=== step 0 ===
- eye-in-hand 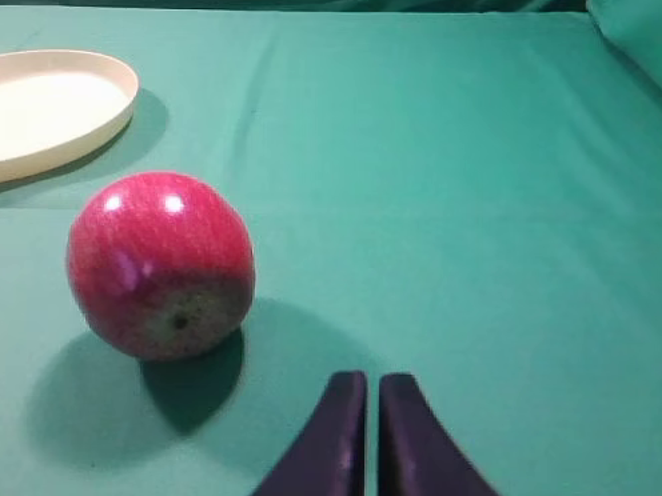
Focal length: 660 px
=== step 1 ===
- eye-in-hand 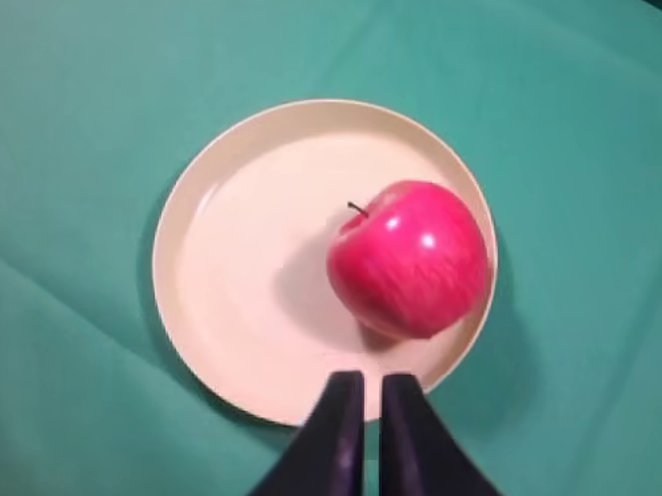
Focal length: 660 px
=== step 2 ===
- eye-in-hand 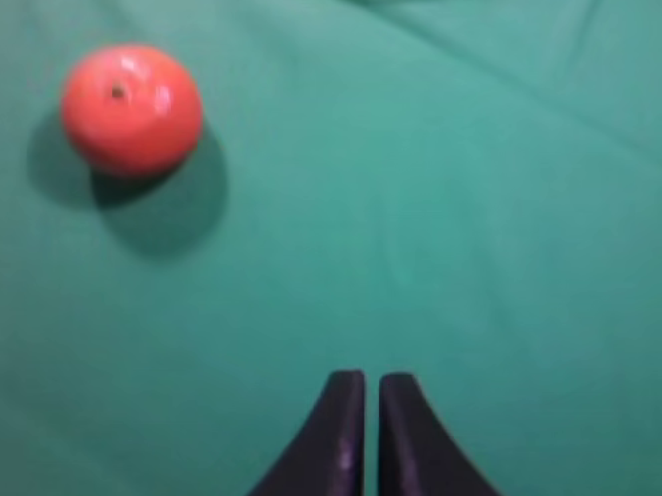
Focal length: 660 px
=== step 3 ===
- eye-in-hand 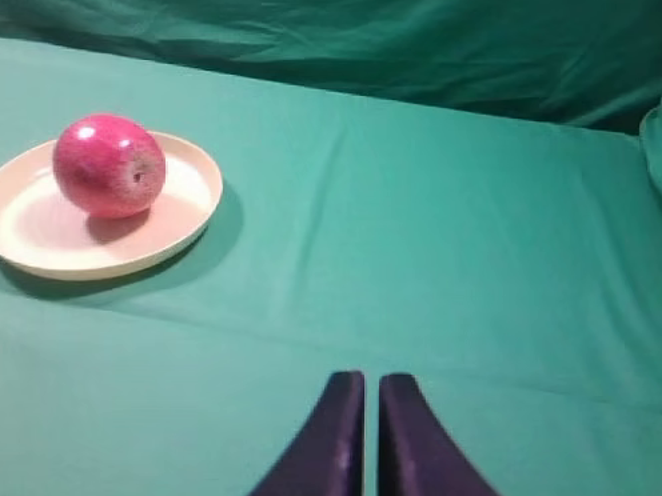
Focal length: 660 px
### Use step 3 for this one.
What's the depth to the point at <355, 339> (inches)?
18.3 in from the camera.

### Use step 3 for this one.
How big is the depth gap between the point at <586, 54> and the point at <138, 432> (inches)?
The point at <586, 54> is 10.9 in farther back.

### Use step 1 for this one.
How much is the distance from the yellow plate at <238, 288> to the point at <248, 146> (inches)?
Roughly 3.3 in.

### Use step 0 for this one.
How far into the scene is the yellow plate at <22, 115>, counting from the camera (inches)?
Looks like 20.1 in.

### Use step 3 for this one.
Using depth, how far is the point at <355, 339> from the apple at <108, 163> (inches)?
I get 8.8 in.

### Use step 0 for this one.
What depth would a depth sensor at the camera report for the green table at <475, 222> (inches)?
Estimated at 15.2 in.

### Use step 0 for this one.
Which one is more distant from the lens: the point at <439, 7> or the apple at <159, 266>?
The point at <439, 7>, it's more distant.

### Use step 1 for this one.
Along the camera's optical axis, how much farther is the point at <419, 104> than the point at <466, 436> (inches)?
2.1 in farther.

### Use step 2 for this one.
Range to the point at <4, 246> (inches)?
It's about 15.7 in away.

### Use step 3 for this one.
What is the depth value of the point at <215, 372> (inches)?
Its depth is about 17.4 in.

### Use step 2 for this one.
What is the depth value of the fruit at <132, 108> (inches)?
I'd estimate 13.9 in.

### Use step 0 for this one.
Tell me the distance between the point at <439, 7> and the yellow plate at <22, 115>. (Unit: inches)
About 16.9 in.

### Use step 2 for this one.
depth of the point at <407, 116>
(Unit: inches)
Roughly 15.9 in from the viewpoint.

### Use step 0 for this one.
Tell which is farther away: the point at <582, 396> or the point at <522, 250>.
the point at <522, 250>

